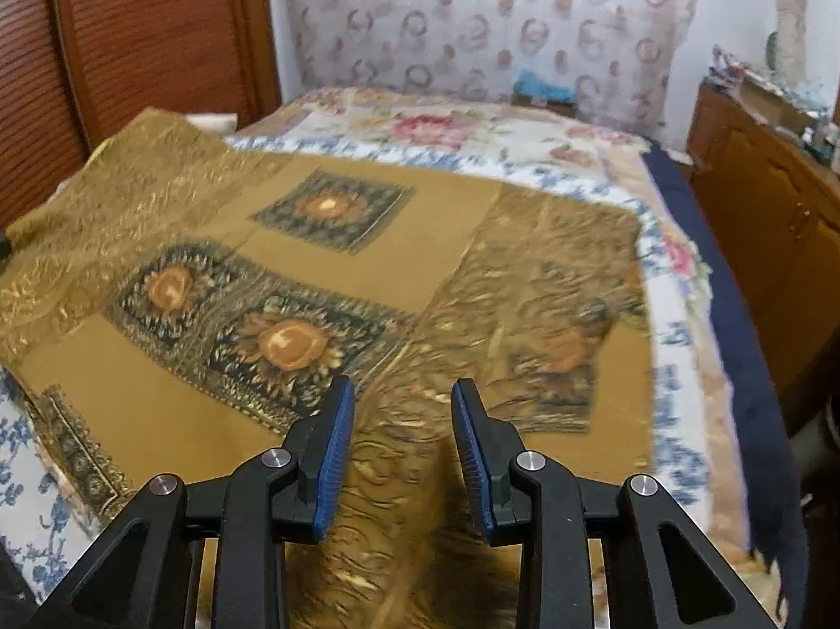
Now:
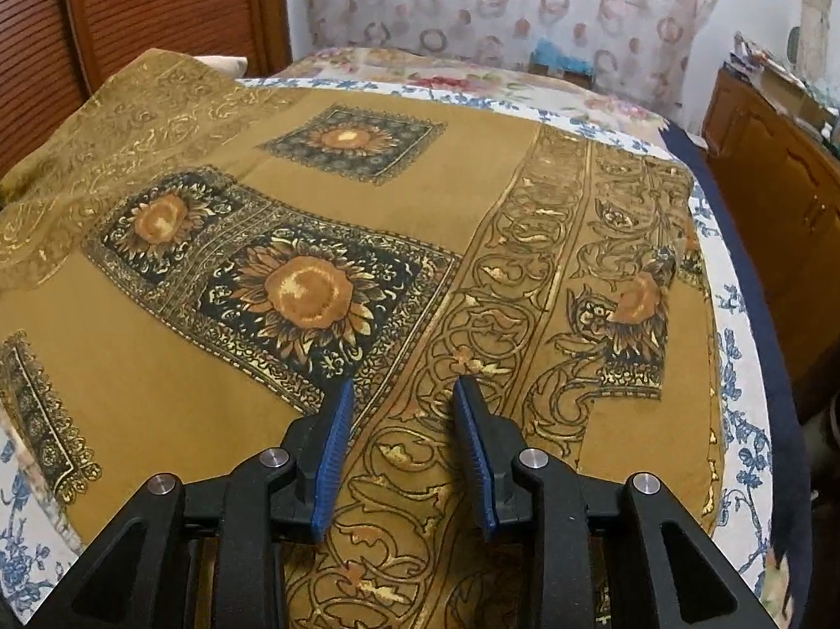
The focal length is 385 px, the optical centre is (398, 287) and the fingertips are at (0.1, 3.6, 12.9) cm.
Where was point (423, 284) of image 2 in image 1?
[386, 338]
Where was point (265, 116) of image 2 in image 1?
[255, 182]
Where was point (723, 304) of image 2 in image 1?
[665, 341]
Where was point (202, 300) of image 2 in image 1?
[210, 358]
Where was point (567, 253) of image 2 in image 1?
[510, 310]
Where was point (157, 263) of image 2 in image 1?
[171, 328]
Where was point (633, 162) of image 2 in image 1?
[586, 211]
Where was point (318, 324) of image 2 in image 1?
[299, 365]
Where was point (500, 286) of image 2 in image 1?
[451, 336]
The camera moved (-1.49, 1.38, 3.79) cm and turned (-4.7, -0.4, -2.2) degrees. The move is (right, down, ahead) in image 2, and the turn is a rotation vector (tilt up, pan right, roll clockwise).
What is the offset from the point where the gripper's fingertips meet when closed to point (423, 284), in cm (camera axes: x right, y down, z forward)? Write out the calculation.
Match in image 1: (386, 338)
Lens distortion: small
With the camera's turn undone = (386, 338) rotated by (4.7, 0.4, 2.2) degrees = (387, 306)
Disparity in x = 387 − 423 = -36 px
Pixels from centre = 387 − 398 = -11 px
Depth = (focal length × move right − pixels from centre × move ahead) ÷ disparity = (385 × (-1.49) − (-11) × 3.79) ÷ (-36) = (-573.65 − (-41.69)) ÷ (-36) = -531.96 ÷ (-36) = 14.8 cm
Right of the camera = (x − centre x) × depth ÷ focal length = (423 − 398) × 14.8 ÷ 385 = 1.0 cm
Down from the camera = (y − centre y) × depth ÷ focal length = (284 − 287) × 14.8 ÷ 385 = -0.1 cm
From the fingertips = (right, down, depth) − fingertips = (1.0, -0.1, 14.8) − (0.1, 3.6, 12.9) = (0.9, -3.7, 1.9) cm
Between the fingers? no
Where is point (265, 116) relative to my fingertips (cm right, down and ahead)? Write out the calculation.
Match in image 1: (255, 182)
Lens distortion: too large to triangulate
Estimated depth ≈ 28.7 cm
Right of the camera ≈ -11.2 cm
Down from the camera ≈ -14.5 cm
From the fingertips = (right, down, depth) − fingertips = (-11.2, -14.5, 28.7) − (0.1, 3.6, 12.9) = (-11.3, -18.1, 15.8) cm
Between the fingers? no
